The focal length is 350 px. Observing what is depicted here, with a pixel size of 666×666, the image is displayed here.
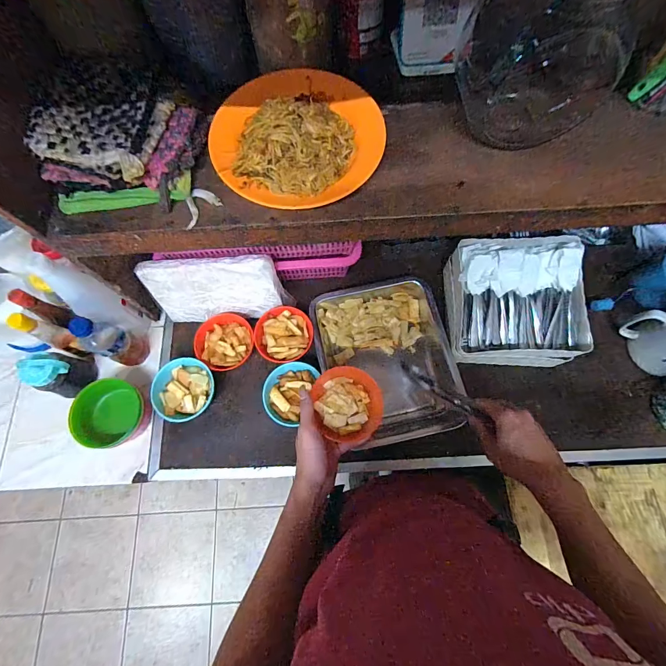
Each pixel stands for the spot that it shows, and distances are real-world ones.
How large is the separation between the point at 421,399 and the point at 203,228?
18.95 inches

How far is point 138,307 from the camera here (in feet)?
2.142

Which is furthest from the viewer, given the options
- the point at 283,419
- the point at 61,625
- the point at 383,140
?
the point at 61,625

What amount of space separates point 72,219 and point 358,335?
0.475 meters

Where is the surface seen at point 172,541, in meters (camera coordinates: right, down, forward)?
(-0.600, 0.780, 1.289)

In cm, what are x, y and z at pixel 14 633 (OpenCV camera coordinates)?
(-109.7, 103.3, 118.9)

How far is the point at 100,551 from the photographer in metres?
1.297

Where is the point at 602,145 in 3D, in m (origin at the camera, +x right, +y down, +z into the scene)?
(0.400, -0.278, 0.513)

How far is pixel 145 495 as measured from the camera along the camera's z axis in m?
1.299

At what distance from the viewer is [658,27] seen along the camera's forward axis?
404 mm

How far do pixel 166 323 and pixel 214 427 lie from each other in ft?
0.790

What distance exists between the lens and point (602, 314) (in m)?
0.683

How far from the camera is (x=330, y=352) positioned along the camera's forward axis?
2.259 ft

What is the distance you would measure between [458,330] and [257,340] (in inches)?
14.80

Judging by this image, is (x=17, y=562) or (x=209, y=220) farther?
(x=17, y=562)

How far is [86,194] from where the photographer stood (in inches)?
16.47

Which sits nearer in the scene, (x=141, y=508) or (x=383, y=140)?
(x=383, y=140)

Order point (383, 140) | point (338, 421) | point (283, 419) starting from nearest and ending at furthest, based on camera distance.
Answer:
point (383, 140) → point (338, 421) → point (283, 419)

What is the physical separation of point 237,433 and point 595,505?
2.209 feet

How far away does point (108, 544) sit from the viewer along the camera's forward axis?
1304 mm

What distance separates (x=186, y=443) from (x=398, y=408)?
0.403 meters

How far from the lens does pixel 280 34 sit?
417mm

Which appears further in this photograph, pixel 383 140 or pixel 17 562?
pixel 17 562
